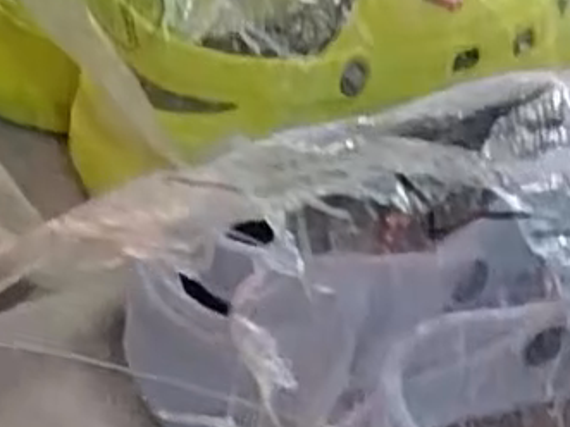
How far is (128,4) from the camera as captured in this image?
1.392ft

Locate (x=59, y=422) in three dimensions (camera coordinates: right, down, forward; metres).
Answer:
(-0.073, 0.067, 0.377)

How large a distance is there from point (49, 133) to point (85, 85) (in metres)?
0.090

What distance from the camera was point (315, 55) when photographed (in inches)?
17.06

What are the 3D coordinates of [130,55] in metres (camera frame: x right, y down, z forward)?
(-0.058, -0.059, 0.432)

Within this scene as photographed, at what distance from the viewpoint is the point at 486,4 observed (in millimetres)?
494

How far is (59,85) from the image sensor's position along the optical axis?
50.3 cm

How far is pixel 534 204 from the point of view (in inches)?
10.09

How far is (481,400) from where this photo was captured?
10.05 inches

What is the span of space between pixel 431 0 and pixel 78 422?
8.85 inches

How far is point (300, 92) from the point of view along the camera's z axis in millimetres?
433

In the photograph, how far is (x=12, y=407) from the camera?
1.254 ft

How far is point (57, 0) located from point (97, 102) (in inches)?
1.95

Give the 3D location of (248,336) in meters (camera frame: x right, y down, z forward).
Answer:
(-0.007, 0.022, 0.210)

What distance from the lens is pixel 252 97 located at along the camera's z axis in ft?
1.409
